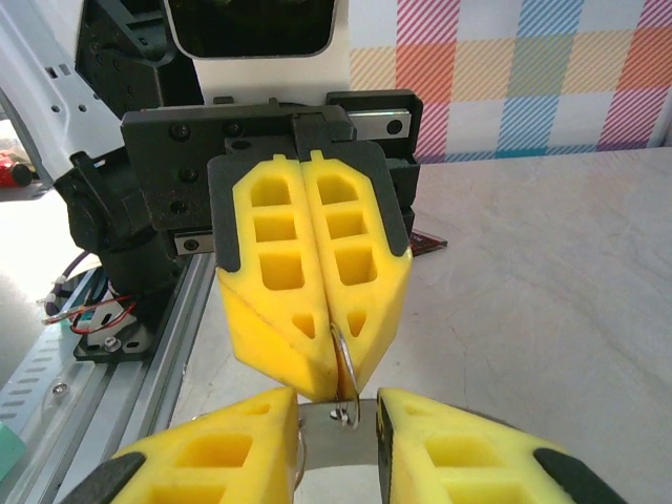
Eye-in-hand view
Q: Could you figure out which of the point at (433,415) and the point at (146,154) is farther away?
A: The point at (146,154).
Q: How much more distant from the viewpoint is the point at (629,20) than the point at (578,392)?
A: 28.8 cm.
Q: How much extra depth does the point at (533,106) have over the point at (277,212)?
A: 54.9 cm.
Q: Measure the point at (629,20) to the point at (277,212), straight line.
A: 73.2 cm.
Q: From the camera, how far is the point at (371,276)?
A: 10.9 cm.
